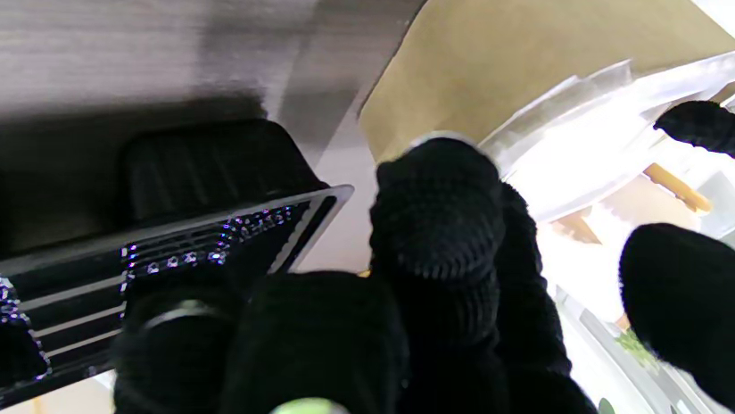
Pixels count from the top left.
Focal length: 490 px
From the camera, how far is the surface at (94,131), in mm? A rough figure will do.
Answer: about 138 mm
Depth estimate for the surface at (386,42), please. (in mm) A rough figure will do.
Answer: about 162 mm
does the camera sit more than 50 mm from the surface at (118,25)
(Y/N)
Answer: Y
